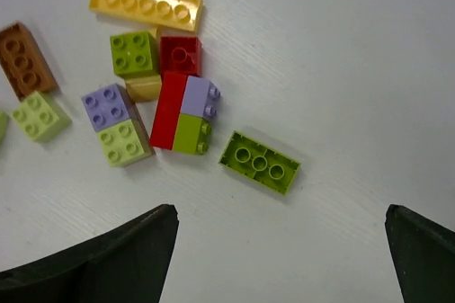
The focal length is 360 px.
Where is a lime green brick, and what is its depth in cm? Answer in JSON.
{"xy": [40, 116], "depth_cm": 29.5}
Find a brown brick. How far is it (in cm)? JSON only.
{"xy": [19, 56], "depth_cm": 30.3}
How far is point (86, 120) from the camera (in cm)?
31.5
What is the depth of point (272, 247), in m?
0.32
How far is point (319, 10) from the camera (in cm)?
32.0
